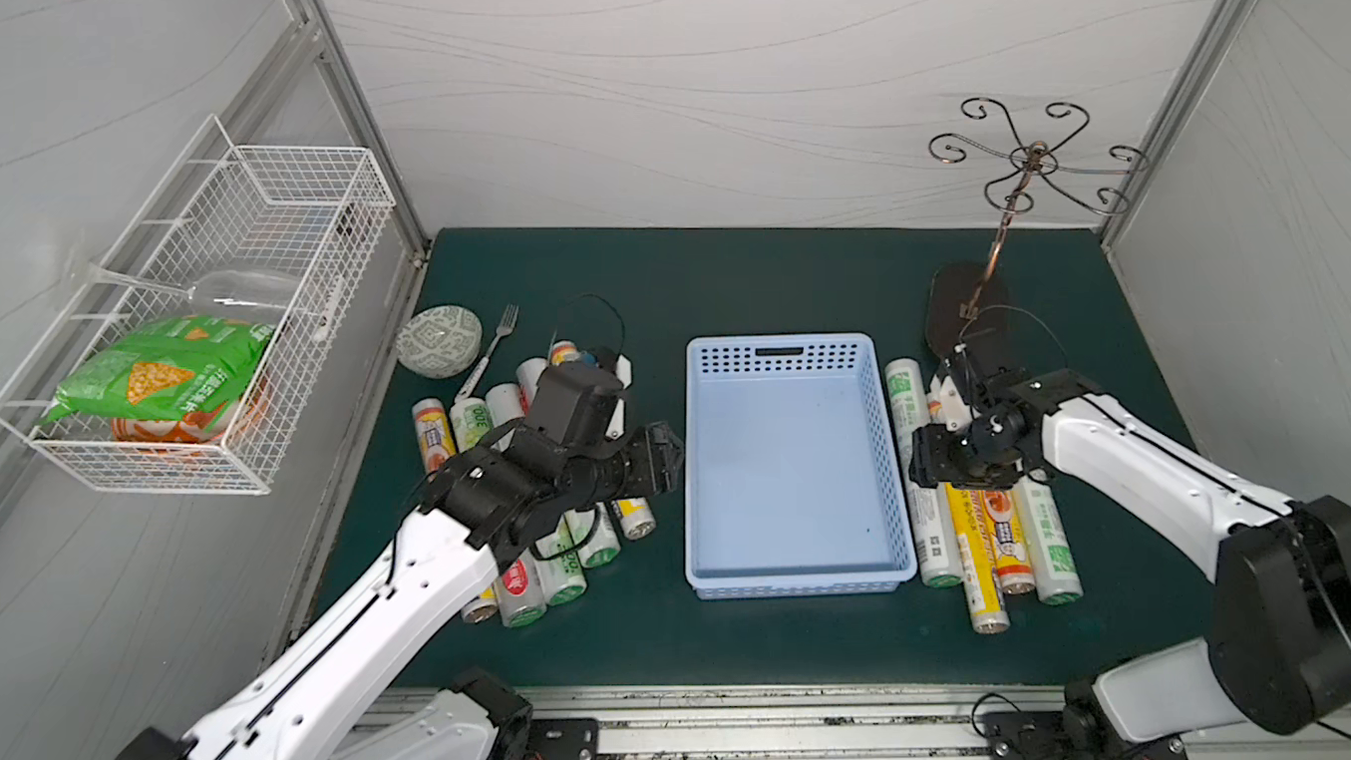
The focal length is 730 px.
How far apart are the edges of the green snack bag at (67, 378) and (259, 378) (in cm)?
12.3
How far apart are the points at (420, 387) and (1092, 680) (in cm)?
88.9
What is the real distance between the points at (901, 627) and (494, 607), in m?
0.462
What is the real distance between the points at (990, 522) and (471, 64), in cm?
91.1
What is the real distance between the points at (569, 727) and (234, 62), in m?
0.813
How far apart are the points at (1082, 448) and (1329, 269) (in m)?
0.482
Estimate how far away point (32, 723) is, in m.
0.572
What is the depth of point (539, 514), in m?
0.531
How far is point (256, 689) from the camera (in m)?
0.420
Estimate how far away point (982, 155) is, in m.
0.900
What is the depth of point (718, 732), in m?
0.771
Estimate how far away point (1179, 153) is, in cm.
110.6
